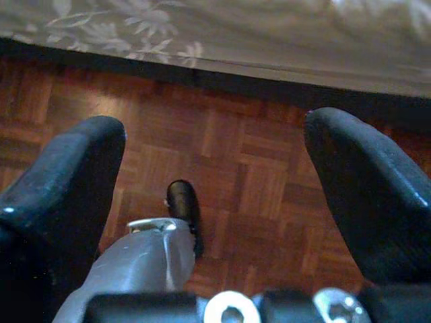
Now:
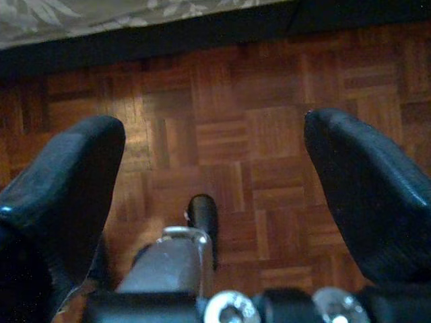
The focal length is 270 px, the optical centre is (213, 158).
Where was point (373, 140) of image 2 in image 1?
on the gripper
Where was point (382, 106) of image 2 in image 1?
[272, 174]
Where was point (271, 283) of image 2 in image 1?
hidden
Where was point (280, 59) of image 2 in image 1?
[191, 104]
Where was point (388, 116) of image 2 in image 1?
[274, 184]
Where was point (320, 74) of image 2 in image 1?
[224, 128]
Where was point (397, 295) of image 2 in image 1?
on the gripper
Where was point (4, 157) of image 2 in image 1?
out of view
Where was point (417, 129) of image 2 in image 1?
[296, 203]
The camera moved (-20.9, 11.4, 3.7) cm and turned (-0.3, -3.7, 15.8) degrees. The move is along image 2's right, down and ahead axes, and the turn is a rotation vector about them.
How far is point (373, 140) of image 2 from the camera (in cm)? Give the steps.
Match in image 1: it moves with the camera, so can't triangulate
Depth ≈ 6.7 cm
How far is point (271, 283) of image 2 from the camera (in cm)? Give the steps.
Match in image 1: hidden, so can't triangulate
Depth ≈ 66.9 cm
